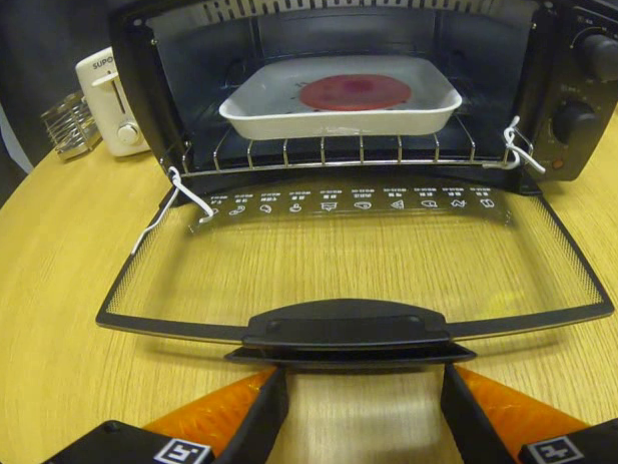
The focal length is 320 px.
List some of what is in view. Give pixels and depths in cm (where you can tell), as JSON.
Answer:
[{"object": "wooden table", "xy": [50, 343]}, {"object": "white toaster", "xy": [109, 103]}, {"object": "toaster oven", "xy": [372, 74]}, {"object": "white dish", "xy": [340, 111]}, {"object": "wire rack", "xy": [332, 152]}, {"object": "black door handle", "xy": [349, 329], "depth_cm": 11.1}]

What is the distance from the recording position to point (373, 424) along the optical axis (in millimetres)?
118

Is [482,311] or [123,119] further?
[123,119]

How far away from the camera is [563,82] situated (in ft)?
0.439

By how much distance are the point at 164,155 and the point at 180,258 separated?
8.2 centimetres

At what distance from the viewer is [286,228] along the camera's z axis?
0.664 ft

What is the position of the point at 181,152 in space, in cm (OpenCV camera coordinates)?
(-9.2, -6.3, 20.9)

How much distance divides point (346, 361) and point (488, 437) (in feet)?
0.213

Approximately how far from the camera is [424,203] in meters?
0.204

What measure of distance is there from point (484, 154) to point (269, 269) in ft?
0.538

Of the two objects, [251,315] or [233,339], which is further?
[251,315]

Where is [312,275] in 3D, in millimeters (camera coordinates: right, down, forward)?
(1, 27, 177)

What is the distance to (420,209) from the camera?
0.660ft

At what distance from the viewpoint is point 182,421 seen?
89 mm

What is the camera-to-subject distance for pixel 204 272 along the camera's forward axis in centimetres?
18.7

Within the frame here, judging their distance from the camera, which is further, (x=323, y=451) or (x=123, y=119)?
(x=123, y=119)

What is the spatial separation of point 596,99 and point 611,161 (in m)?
0.162

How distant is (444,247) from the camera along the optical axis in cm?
17.9
